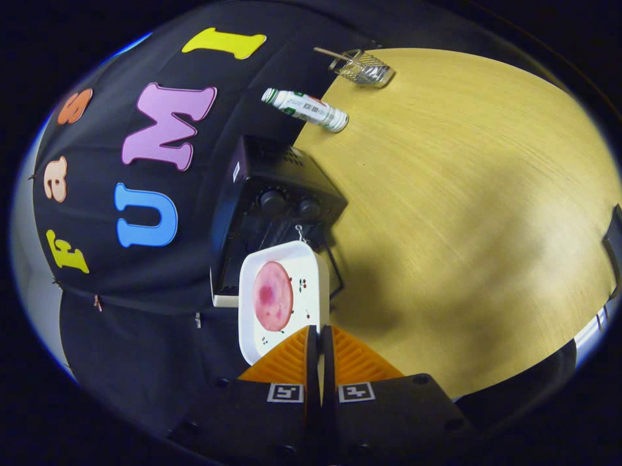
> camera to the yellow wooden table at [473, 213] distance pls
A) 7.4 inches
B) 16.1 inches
A) 7.4 inches
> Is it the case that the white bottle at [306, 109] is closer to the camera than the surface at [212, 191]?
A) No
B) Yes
B) Yes
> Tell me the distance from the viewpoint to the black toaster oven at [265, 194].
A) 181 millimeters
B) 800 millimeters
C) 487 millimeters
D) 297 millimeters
D) 297 millimeters
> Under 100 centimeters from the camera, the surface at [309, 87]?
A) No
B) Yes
B) Yes
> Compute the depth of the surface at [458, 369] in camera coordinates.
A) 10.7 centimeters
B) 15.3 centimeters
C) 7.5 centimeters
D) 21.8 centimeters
B) 15.3 centimeters
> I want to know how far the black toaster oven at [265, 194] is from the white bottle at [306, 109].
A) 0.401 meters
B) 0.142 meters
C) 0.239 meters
C) 0.239 meters
